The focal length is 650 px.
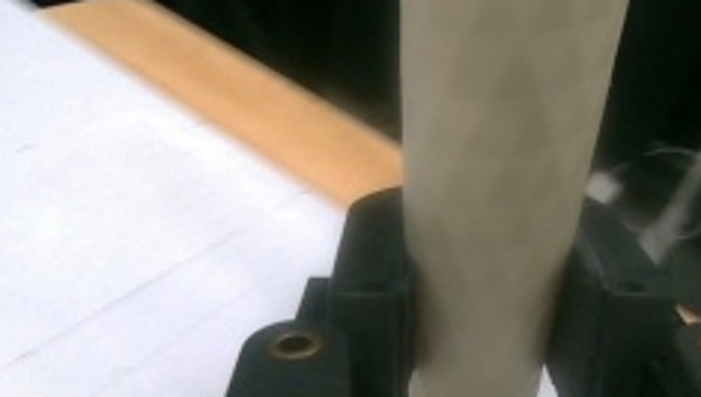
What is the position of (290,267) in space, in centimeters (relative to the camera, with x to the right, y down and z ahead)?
(-2.6, 3.2, 30.2)

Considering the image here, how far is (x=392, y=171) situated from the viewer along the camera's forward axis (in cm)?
40.6

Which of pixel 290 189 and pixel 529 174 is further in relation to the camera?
pixel 290 189

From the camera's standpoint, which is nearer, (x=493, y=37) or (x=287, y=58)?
(x=493, y=37)

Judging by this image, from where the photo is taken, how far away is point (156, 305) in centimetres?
27.2

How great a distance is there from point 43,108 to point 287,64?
1133 mm

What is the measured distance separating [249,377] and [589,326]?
4.1 cm

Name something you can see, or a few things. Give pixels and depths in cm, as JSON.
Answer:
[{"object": "cream brush handle", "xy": [508, 94], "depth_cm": 6.6}]

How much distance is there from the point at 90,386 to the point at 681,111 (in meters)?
1.534

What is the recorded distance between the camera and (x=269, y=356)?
70 mm

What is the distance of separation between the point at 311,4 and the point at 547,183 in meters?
1.391

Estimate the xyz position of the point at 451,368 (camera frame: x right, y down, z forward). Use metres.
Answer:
(0.015, 0.025, 0.093)

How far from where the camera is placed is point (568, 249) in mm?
84

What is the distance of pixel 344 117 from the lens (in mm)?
448

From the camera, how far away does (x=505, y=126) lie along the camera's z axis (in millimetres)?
68

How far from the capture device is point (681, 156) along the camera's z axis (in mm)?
1489

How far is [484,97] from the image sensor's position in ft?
0.219

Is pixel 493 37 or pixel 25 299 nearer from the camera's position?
pixel 493 37
